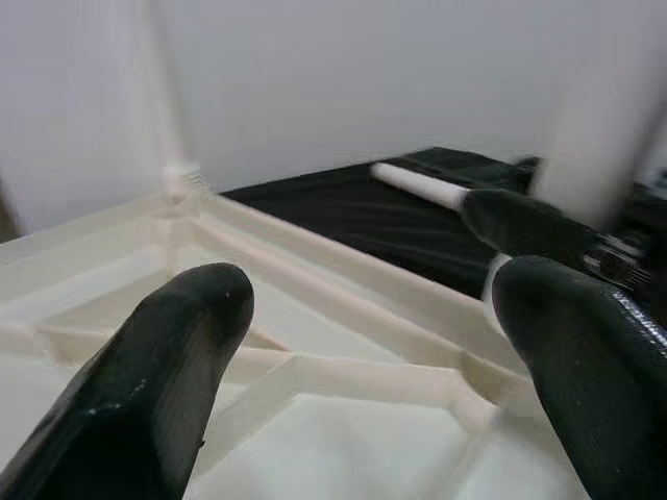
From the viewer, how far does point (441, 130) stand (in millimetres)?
784

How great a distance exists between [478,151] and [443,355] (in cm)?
65.9

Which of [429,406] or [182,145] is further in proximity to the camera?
[182,145]

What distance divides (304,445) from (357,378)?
51 millimetres

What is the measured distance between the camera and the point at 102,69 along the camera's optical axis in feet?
1.471

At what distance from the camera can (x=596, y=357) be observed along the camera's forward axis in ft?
0.224

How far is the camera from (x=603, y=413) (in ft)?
0.219

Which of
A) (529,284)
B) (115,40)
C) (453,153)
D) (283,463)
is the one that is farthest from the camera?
(453,153)

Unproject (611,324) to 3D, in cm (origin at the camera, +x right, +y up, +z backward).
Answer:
(4.3, -1.2, -6.6)

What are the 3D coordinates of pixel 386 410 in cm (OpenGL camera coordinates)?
(2.7, -9.2, -23.8)

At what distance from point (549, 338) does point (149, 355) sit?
0.231 ft

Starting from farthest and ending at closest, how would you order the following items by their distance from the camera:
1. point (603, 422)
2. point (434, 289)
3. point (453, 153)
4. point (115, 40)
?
point (453, 153) → point (115, 40) → point (434, 289) → point (603, 422)

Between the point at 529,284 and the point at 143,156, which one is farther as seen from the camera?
the point at 143,156

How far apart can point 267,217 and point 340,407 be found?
0.704 feet

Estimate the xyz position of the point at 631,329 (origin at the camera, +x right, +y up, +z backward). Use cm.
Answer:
(4.4, -1.3, -6.4)

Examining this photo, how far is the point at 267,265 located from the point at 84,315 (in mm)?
142

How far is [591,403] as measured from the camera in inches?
2.74

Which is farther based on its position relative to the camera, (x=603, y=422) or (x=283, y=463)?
(x=283, y=463)

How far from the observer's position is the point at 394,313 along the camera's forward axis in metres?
0.308

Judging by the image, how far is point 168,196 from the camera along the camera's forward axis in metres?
0.444

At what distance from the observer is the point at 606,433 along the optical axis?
66 millimetres

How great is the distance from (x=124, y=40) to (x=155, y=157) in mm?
124

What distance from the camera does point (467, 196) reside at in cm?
19.5
